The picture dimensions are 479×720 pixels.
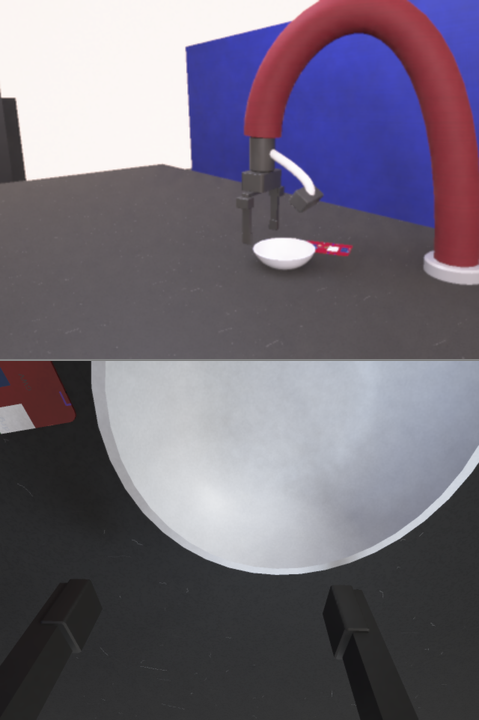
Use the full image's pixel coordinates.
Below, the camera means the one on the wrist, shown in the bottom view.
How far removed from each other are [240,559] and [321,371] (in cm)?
6.4

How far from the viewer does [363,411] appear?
92mm

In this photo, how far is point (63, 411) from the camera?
94 mm

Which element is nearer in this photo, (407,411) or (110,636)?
(407,411)

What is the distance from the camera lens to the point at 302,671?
0.20 m

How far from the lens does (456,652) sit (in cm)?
18.8

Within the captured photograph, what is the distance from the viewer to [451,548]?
13.3 centimetres

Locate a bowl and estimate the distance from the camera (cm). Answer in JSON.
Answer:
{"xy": [288, 452], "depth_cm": 10.0}

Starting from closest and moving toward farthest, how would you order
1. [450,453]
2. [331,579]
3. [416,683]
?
1. [450,453]
2. [331,579]
3. [416,683]

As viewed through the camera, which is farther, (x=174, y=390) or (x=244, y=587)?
(x=244, y=587)

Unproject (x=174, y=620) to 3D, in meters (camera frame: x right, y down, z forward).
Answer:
(-0.038, 0.046, 0.165)

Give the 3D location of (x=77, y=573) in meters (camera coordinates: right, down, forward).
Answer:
(-0.080, 0.016, 0.142)

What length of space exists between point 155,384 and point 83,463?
0.05 metres

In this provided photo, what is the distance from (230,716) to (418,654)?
0.527 feet

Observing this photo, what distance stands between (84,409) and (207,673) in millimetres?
178

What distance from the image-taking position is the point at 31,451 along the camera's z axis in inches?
4.06

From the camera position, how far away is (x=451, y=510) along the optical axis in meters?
0.12

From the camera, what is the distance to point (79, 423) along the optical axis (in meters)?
0.10
